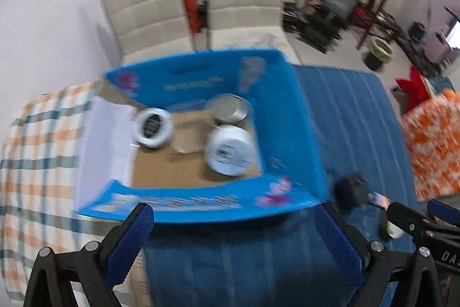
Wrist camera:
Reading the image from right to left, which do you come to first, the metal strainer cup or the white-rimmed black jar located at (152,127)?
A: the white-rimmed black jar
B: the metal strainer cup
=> B
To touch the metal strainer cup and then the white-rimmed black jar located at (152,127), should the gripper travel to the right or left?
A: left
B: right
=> A
